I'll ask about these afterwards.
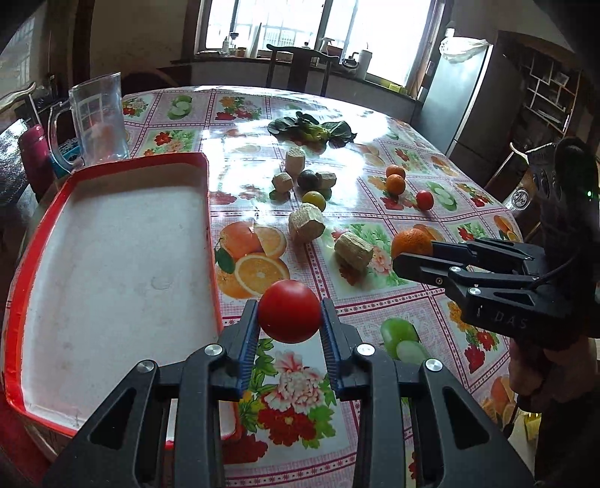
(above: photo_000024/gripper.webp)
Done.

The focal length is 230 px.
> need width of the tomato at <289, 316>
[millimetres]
Roughly 32 mm.
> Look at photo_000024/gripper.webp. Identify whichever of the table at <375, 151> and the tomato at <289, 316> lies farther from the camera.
The more distant is the table.
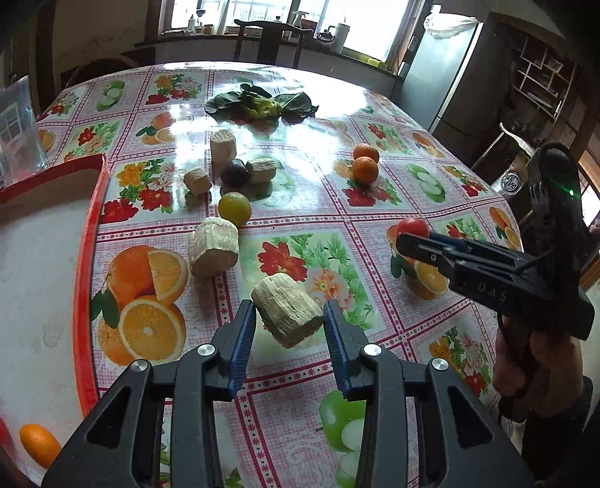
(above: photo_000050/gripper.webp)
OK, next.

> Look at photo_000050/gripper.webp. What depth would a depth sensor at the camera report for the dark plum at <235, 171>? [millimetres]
Roughly 198 mm from the viewpoint.
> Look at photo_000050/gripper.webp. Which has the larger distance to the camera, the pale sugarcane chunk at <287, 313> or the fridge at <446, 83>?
The fridge, I'd say.
